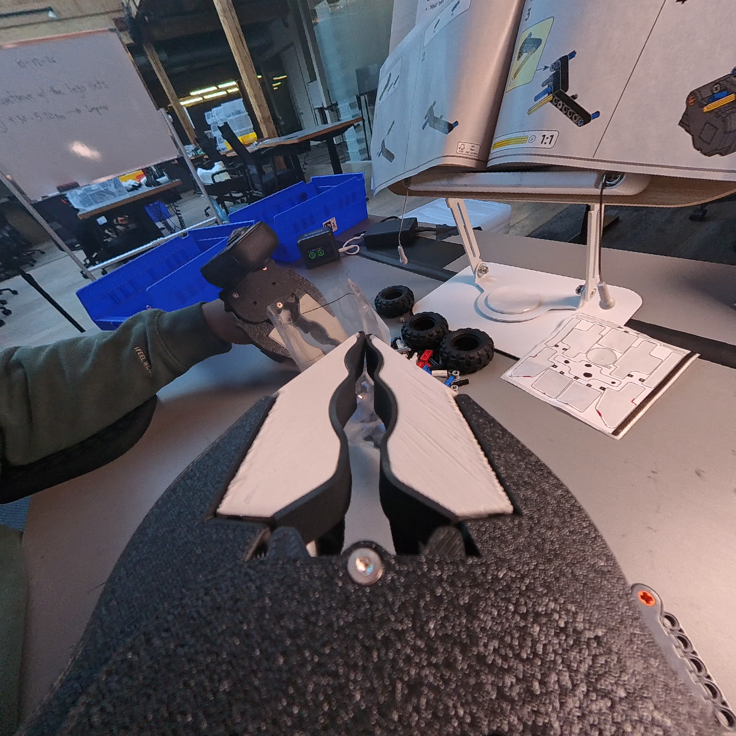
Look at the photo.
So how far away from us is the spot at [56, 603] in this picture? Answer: About 24.9 centimeters
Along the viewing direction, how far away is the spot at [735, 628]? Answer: About 15.6 centimeters
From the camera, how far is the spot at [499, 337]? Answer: About 35.2 centimeters
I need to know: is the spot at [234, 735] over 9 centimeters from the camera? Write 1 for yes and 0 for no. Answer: 0
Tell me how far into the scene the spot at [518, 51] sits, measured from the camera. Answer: About 22.8 centimeters
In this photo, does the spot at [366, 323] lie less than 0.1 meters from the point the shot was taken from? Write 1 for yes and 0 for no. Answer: 0
